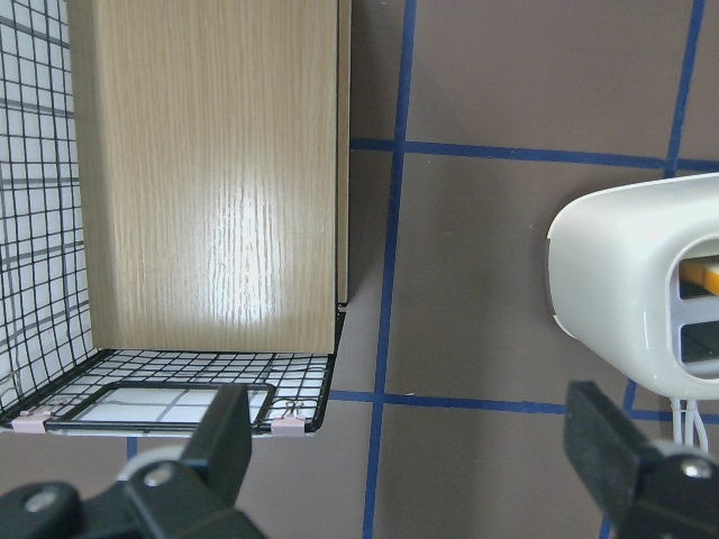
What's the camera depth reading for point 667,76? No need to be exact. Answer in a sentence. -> The camera's distance to point 667,76 comes out to 46 cm.
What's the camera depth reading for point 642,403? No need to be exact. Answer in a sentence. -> The camera's distance to point 642,403 comes out to 49 cm.
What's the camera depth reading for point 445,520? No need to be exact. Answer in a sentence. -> The camera's distance to point 445,520 comes out to 50 cm.
